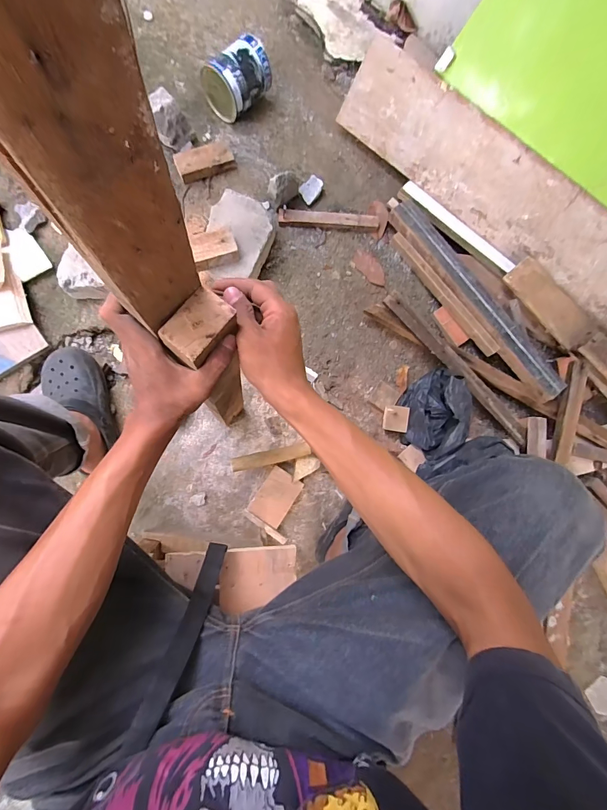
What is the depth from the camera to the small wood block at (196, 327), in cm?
31.8
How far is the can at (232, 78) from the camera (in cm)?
84.7
